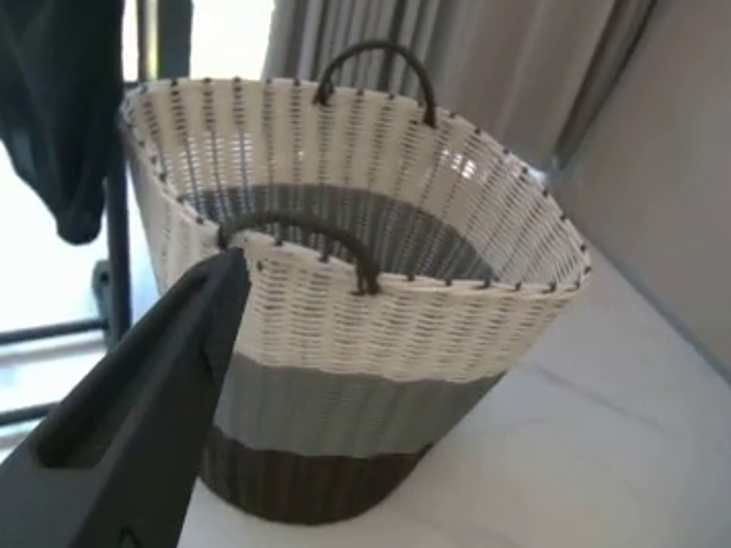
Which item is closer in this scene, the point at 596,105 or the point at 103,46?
the point at 103,46

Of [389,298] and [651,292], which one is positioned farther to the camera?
[651,292]

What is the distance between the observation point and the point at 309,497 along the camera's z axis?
785mm

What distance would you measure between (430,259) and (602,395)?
50.2 cm

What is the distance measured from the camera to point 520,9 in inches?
52.39

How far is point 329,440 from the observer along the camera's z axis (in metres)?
0.704

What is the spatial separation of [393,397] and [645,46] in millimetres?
1056

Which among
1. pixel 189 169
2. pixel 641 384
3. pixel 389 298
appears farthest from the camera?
pixel 641 384

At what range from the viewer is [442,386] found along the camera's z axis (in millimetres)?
665

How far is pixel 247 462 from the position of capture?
759 millimetres

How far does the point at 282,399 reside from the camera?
0.664 meters

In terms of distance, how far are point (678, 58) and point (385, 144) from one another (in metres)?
0.784

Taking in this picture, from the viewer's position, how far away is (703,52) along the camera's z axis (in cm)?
119.3

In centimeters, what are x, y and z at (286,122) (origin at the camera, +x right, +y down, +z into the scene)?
(-9.0, -17.8, 80.1)

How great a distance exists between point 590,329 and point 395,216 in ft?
2.040

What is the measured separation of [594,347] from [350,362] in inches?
29.78

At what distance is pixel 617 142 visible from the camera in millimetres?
1386

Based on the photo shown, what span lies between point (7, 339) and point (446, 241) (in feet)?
2.121

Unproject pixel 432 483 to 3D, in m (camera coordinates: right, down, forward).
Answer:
(0.096, 0.295, 0.921)

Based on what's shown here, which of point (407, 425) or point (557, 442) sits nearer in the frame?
point (407, 425)

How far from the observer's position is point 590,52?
1.397 m

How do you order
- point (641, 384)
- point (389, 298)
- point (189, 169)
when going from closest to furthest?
1. point (389, 298)
2. point (189, 169)
3. point (641, 384)

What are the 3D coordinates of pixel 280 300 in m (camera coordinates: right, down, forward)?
(-0.070, 0.023, 0.575)
